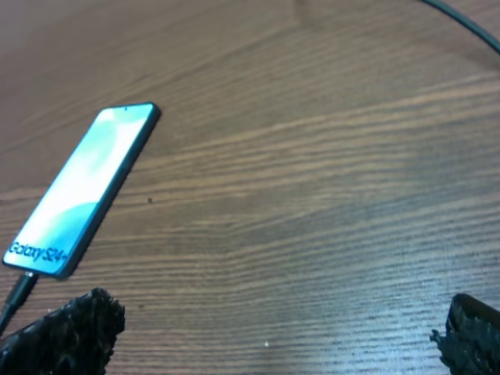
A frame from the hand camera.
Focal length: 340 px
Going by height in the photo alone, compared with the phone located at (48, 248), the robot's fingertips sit lower.
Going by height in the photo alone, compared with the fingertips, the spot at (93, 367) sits lower.
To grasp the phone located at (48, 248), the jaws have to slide left.
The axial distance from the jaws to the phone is 127 mm.
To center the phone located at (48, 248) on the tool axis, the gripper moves 170 mm to the left and 70 mm down.
